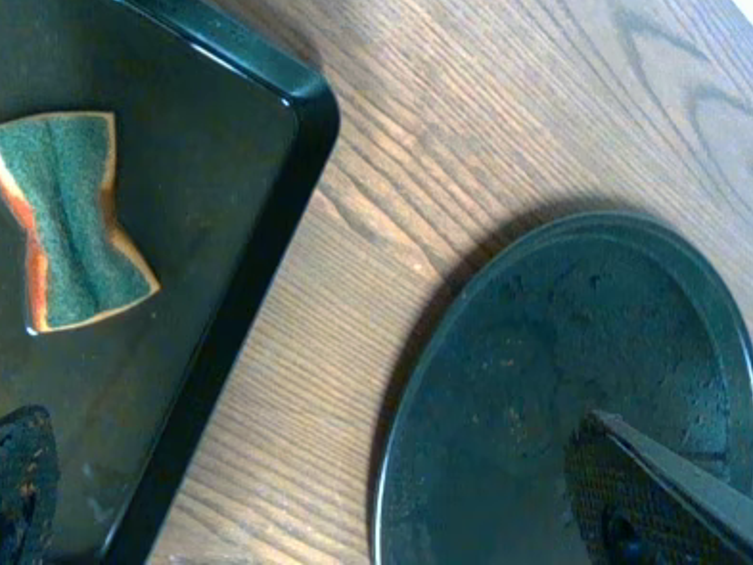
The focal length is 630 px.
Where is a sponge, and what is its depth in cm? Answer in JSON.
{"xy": [50, 152], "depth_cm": 26.0}
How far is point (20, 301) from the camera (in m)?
0.280
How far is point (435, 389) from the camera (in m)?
0.377
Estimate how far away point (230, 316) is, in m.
0.307
